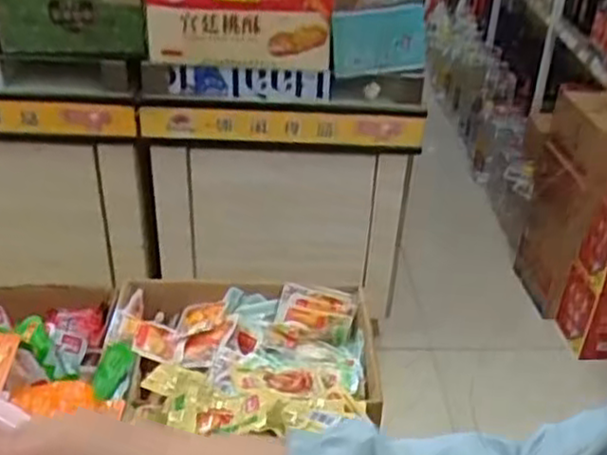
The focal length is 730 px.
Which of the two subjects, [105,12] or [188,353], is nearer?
[188,353]

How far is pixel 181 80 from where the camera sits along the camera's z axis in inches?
67.62

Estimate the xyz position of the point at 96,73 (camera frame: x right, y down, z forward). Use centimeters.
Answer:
(-47.1, -34.9, 173.3)

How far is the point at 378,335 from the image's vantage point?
7.159 feet

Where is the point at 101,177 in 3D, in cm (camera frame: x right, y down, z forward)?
(-49.3, -11.9, 184.2)

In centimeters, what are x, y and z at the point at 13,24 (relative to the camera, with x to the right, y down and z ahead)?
(-63.3, -44.3, 168.7)

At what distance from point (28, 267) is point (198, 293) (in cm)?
113.8

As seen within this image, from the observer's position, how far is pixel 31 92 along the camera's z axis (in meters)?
1.75

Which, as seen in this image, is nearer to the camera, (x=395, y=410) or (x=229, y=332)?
(x=229, y=332)

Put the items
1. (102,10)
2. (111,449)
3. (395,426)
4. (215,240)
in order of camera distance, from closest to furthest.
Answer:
(111,449), (102,10), (215,240), (395,426)

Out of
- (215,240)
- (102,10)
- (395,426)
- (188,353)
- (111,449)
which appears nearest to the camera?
(111,449)

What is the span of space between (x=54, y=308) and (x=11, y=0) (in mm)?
892

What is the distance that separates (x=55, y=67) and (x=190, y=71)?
302 mm

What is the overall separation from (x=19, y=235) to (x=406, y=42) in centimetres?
111.4

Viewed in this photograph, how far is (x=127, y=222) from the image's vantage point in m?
1.91

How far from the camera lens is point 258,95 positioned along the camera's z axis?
1.76m

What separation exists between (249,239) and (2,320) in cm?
130.7

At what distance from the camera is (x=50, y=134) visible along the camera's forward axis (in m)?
1.78

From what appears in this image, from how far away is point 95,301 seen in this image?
1.09m

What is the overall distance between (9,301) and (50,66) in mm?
830

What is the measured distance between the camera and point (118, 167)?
1818 millimetres

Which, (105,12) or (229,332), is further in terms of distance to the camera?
(105,12)

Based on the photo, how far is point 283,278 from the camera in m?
2.14
